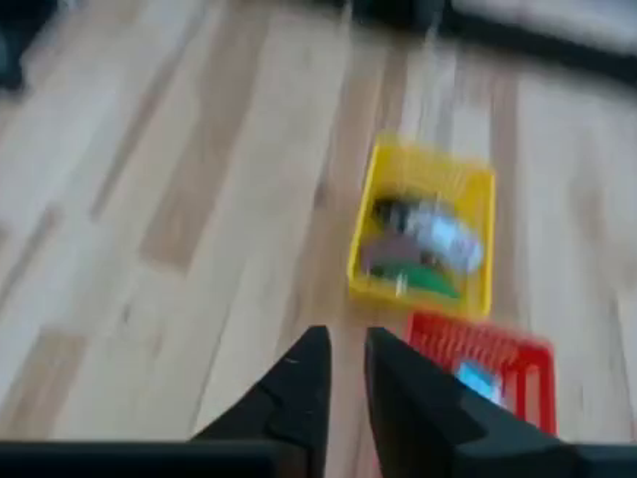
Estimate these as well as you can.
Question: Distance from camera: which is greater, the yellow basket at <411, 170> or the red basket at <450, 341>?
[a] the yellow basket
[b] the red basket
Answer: a

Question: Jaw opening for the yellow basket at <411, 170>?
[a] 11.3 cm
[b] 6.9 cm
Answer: a

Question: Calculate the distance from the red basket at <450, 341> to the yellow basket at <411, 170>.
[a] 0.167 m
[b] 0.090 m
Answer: a

